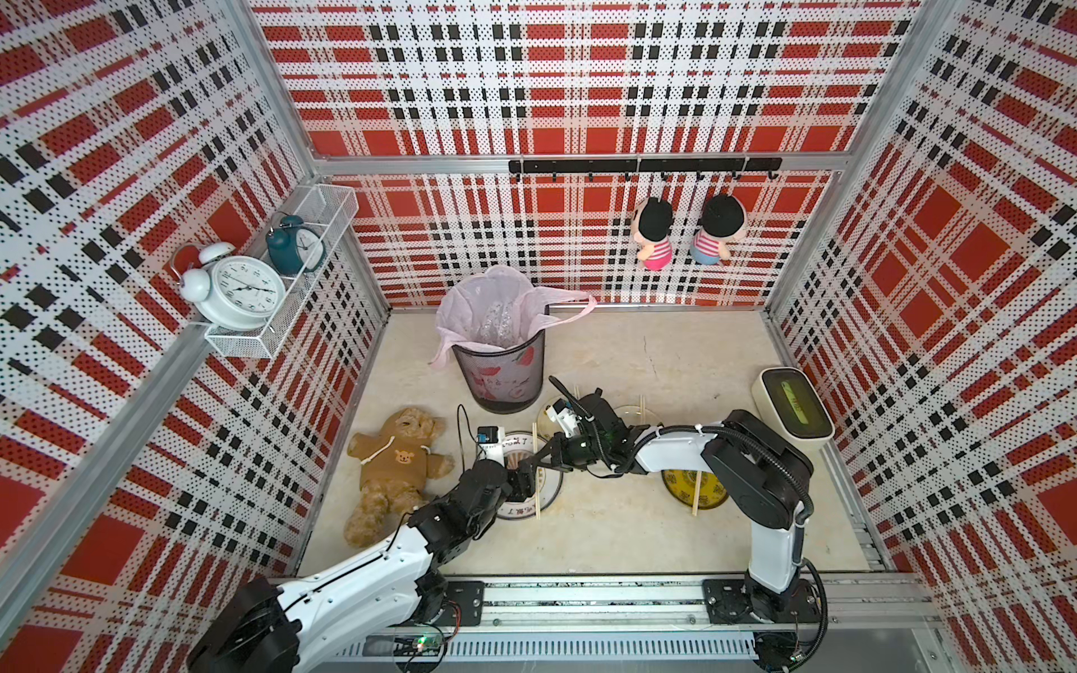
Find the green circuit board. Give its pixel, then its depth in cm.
(429, 644), 70.3 cm
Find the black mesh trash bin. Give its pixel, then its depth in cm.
(510, 380), 89.3 cm
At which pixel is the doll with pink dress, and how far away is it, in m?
(653, 241), 0.991 m
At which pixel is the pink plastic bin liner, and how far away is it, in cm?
(494, 309), 98.2 cm
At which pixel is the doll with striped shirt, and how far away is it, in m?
(709, 246), 1.006 m
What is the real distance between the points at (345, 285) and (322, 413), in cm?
34.0
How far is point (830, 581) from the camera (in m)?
0.784
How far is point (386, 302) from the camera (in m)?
1.261
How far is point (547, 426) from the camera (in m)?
0.970
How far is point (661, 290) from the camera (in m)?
1.266
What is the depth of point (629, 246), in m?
1.130
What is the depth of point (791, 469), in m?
0.518
